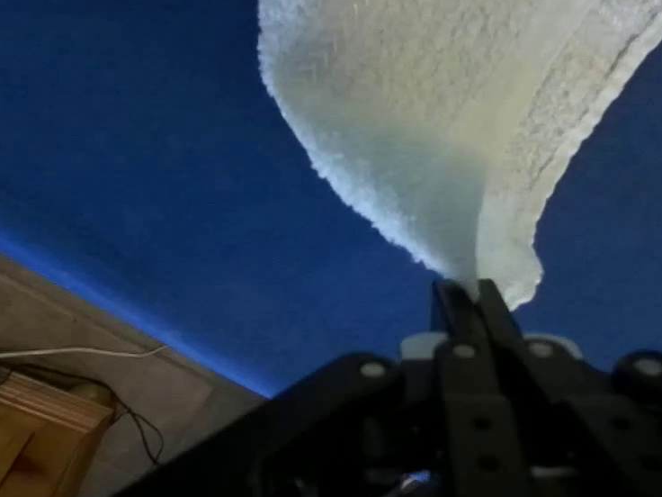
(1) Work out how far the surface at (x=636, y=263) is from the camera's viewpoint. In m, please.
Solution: Roughly 0.257 m.
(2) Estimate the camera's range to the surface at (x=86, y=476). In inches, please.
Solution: Around 57.1 in.
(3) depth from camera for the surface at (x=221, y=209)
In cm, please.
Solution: Looks like 24.2 cm.
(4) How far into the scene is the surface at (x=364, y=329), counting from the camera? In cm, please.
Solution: Close to 26.5 cm.
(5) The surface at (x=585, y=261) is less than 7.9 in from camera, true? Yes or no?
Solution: No
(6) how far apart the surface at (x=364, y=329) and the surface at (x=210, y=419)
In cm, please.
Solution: 120.2 cm
